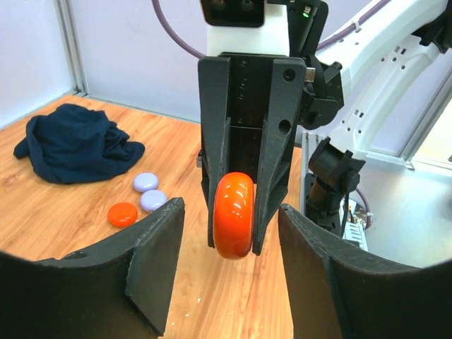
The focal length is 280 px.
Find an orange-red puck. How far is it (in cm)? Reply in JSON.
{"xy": [123, 213], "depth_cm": 47.2}
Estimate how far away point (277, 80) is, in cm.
17.7
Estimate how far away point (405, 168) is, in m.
0.752
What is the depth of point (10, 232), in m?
0.434
